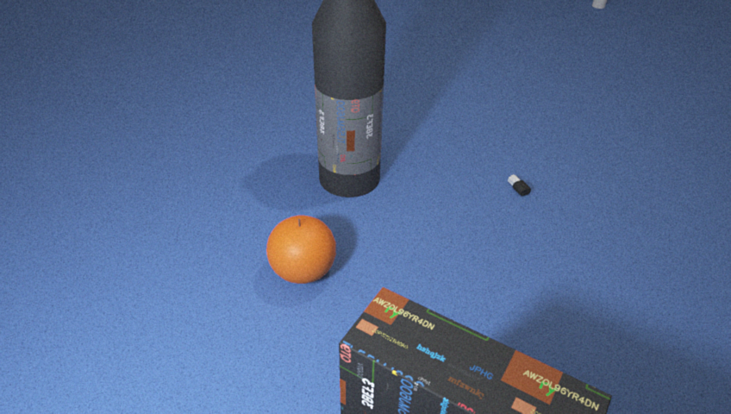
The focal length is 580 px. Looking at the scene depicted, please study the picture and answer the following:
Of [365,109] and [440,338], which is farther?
[365,109]

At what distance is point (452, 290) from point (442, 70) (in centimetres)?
54.1

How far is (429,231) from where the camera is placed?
75.1 cm

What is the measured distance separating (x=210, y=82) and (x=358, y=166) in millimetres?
416

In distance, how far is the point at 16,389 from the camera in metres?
0.571

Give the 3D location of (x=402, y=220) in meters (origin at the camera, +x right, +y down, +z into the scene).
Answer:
(0.050, 0.018, 0.766)

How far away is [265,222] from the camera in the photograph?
2.492ft

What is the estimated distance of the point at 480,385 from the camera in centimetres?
35.4

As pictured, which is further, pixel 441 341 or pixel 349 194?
pixel 349 194

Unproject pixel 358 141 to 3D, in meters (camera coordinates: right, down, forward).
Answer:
(-0.009, -0.084, 0.740)

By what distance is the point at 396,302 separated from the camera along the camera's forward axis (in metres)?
0.402

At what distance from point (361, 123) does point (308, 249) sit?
18.6cm

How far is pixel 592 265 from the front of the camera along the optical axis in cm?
71.0

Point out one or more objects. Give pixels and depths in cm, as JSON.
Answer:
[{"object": "plug", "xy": [519, 185], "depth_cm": 80.5}]

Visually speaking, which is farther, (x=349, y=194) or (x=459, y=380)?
(x=349, y=194)

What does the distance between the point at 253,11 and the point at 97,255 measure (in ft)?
2.467

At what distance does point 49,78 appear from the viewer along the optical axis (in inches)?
40.81

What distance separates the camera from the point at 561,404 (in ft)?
1.134
